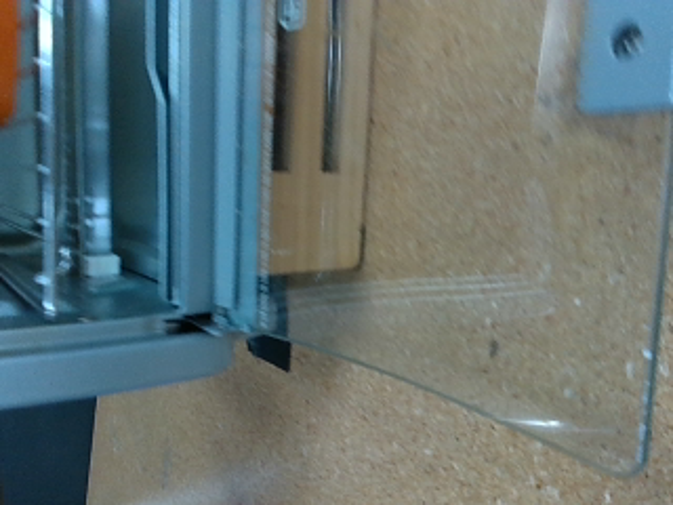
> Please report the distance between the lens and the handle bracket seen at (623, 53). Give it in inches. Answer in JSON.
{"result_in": 5.0}
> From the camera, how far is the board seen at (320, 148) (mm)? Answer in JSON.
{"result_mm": 276}
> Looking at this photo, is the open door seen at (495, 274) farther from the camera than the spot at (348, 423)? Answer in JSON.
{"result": false}
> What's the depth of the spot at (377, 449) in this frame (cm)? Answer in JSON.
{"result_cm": 29.5}
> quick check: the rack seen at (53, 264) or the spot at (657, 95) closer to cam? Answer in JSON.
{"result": "spot at (657, 95)"}
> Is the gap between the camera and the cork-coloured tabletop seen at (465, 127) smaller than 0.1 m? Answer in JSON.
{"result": false}
